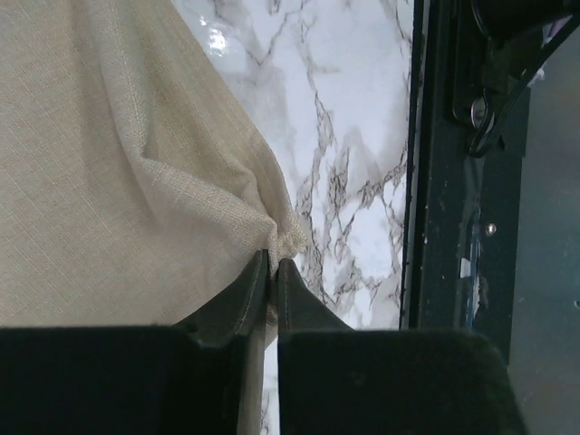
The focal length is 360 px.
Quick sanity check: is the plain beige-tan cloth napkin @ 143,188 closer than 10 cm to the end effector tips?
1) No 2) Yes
2
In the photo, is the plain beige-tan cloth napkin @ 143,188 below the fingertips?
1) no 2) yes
1
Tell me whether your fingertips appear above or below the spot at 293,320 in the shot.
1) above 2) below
1
